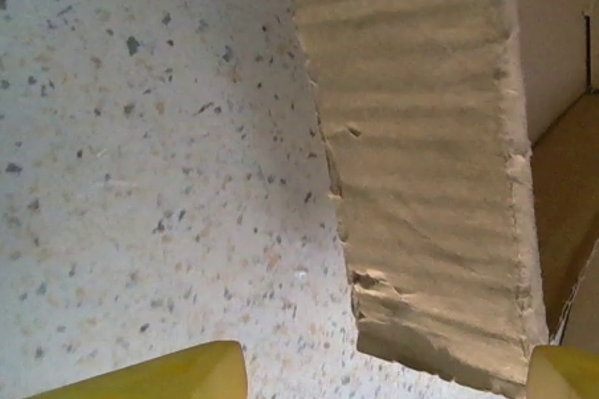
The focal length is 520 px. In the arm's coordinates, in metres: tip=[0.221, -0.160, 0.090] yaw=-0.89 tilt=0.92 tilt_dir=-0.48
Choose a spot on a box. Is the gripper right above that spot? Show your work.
Box: pixel (483, 11)
Spot straight below the gripper: (173, 278)
Error right in the picture ≈ 0.016 m
Error up in the picture ≈ 0.064 m
Picture right, in the arm's axes = (cos(yaw), sin(yaw)) = (cos(-0.89), sin(-0.89)) = (0.629, -0.777)
Picture up, in the arm's axes = (-sin(yaw), cos(yaw)) = (0.777, 0.629)
Move = error right × picture right + error up × picture up = 0.016 × (0.629, -0.777) + 0.064 × (0.777, 0.629) = (0.060, 0.028) m
New position = tip + move = (0.221, -0.160) + (0.060, 0.028) = (0.281, -0.132) m
Length of the move = √(0.060² + 0.028²) = 0.066 m
Lined up (within 0.02 m)? 0.066 ≥ 0.02, so no
